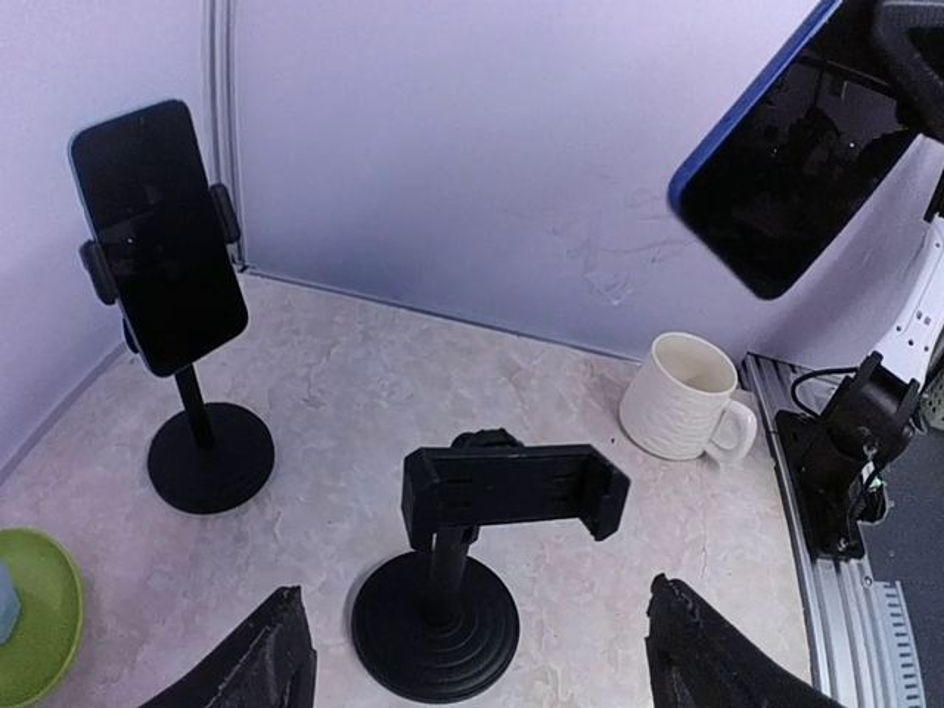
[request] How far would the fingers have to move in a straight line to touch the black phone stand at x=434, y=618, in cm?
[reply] The fingertips are 23.9 centimetres from the black phone stand at x=434, y=618.
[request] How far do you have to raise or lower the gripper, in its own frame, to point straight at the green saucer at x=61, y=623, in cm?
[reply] The gripper's vertical error to the green saucer at x=61, y=623, expressed in its own frame, is 18.9 centimetres down.
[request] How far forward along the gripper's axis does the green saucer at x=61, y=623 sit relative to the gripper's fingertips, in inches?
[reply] 3.1 inches in the pointing direction.
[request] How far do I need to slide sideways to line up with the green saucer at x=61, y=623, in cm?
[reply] I'd say 28.8 centimetres left.
